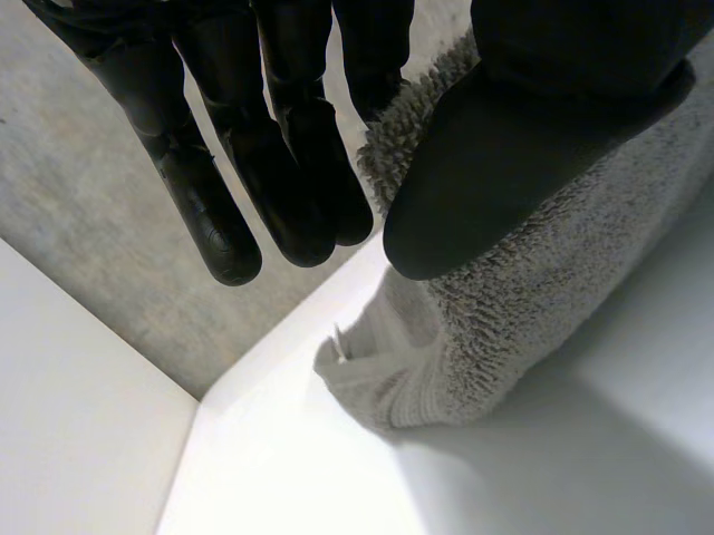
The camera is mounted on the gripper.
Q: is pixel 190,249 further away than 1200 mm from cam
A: No.
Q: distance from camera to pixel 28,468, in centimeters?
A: 40.4 cm.
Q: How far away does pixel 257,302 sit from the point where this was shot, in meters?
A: Roughly 0.703 m from the viewpoint.
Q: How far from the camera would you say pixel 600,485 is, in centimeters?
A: I'd estimate 17.0 cm.
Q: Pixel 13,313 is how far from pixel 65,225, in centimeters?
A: I'd say 15.4 cm.
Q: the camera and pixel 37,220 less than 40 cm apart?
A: No.
